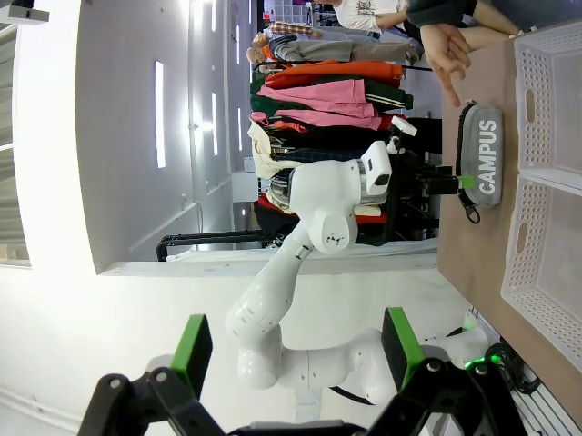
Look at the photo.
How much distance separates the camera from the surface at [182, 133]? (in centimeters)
Close to 365.3 cm.
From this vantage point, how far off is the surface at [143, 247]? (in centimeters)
About 259.8 cm.
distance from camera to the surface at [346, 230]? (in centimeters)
Roughly 58.5 cm.
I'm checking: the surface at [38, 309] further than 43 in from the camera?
yep
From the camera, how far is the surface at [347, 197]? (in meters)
About 0.565 m from the camera.
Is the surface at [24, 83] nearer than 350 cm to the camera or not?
yep
